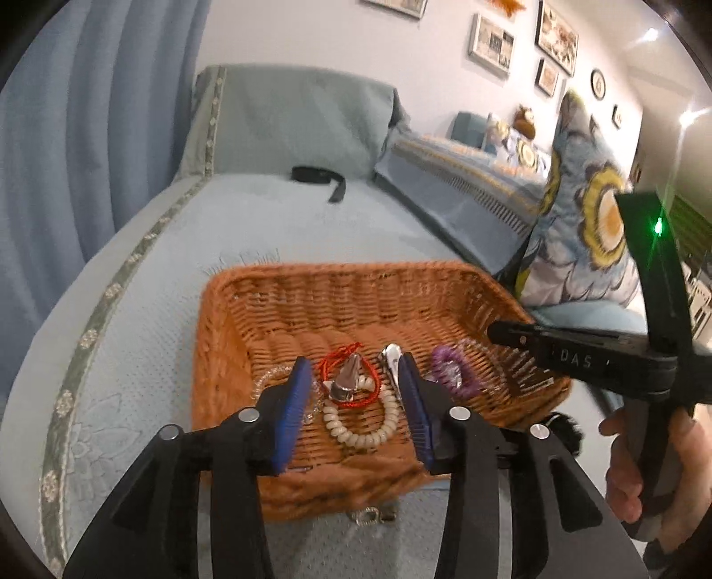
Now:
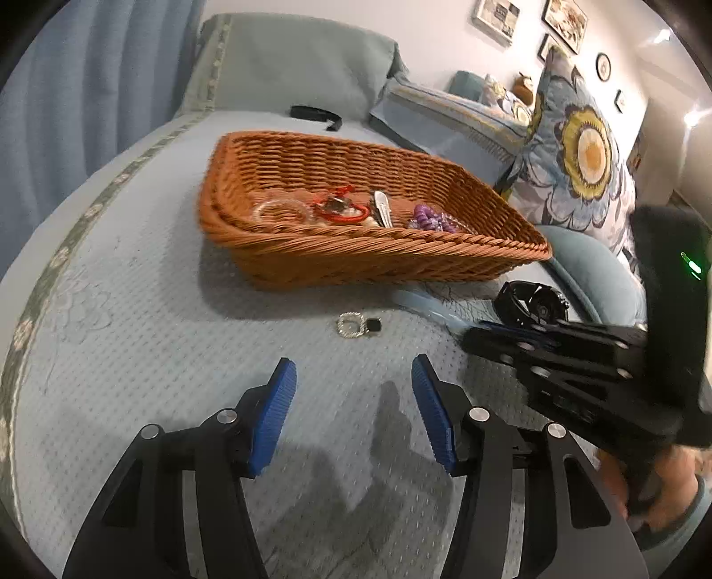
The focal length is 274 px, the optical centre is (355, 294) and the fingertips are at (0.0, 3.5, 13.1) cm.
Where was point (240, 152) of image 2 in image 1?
[232, 299]
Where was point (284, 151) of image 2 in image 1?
[281, 289]
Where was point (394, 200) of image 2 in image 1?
[407, 329]
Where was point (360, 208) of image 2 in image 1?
[371, 372]
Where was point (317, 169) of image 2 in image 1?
[321, 306]
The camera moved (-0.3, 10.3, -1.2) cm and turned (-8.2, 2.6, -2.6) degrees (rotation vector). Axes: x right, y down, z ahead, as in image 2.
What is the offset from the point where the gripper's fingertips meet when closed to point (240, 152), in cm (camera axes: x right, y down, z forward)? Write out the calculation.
In image 1: (232, 299)
Lens distortion: too large to triangulate
Depth ≈ 21.5 cm
Right of the camera ≈ -10.8 cm
Down from the camera ≈ -13.3 cm
From the fingertips = (right, down, depth) - fingertips = (-10.8, -13.3, 21.5) - (0.0, 3.5, 13.1) = (-10.8, -16.8, 8.4) cm
Between the fingers? no
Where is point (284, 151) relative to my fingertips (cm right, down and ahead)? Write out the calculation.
In image 1: (281, 289)
Lens distortion: too large to triangulate
Depth ≈ 24.2 cm
Right of the camera ≈ -7.2 cm
Down from the camera ≈ -14.4 cm
From the fingertips = (right, down, depth) - fingertips = (-7.2, -14.4, 24.2) - (0.0, 3.5, 13.1) = (-7.2, -17.9, 11.1) cm
Between the fingers? no
